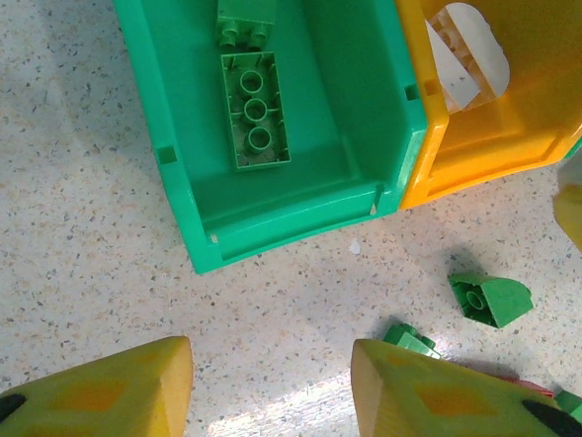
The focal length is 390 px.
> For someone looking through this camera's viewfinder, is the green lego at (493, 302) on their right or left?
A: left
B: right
B
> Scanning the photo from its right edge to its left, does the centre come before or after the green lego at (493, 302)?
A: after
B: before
A
